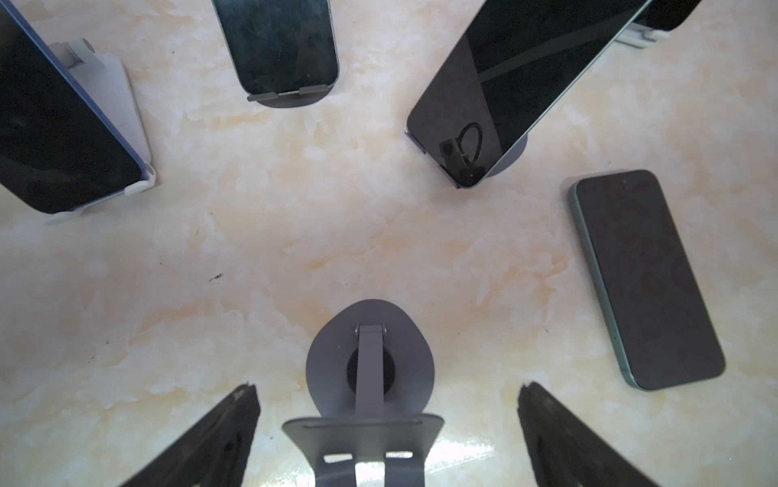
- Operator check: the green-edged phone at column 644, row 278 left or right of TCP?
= right
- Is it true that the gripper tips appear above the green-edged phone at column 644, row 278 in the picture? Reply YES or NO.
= NO.
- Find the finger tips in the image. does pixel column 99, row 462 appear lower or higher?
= Lower.
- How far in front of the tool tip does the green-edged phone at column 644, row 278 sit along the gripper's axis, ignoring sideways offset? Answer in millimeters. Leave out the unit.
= 104
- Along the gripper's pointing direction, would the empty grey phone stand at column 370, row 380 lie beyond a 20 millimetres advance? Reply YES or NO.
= YES.
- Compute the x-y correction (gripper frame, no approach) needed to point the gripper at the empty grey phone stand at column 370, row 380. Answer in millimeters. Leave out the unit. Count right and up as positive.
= [-8, -46]
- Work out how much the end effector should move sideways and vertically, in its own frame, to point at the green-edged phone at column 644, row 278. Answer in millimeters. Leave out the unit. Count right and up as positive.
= [191, -23]
